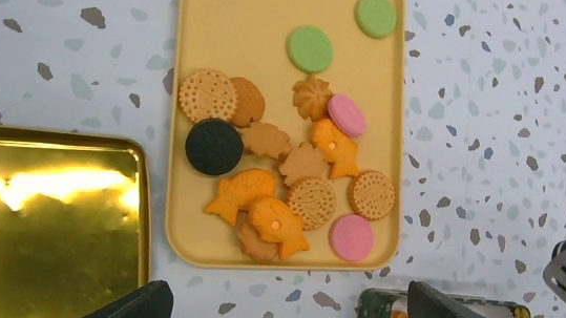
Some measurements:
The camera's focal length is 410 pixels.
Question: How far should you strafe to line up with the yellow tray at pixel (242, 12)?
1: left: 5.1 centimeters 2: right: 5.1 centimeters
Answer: 1

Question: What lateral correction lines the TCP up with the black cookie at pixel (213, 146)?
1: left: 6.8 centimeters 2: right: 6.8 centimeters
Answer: 1

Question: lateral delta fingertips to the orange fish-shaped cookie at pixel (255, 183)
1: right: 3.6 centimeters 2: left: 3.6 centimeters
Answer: 2

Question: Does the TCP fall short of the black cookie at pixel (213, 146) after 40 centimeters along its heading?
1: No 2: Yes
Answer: 1

